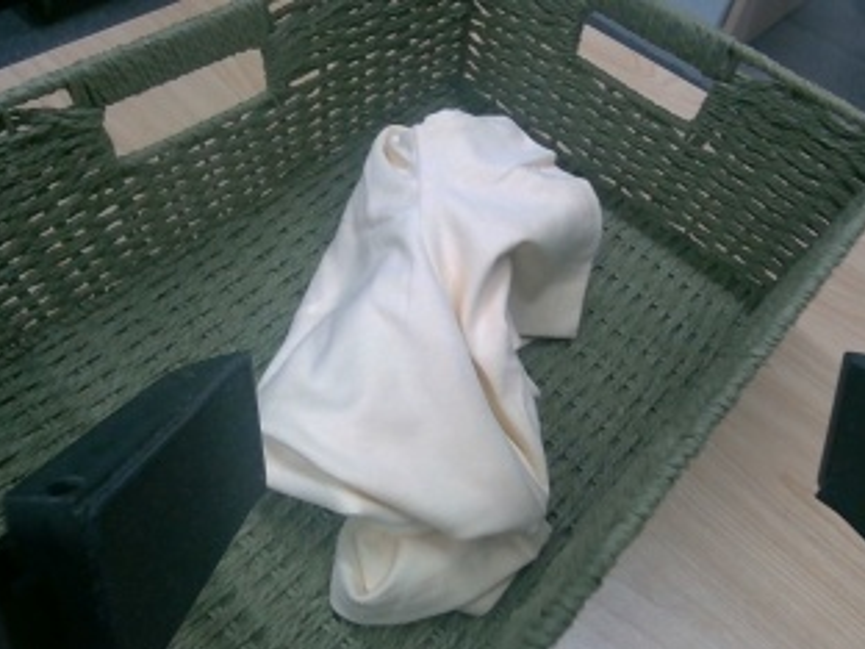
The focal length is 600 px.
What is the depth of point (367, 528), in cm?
23.3
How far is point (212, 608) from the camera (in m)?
0.234
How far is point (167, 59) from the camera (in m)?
0.245
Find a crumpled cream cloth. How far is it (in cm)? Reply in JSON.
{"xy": [436, 364], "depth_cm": 23.1}
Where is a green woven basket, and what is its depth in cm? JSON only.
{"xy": [716, 226], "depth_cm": 34.3}
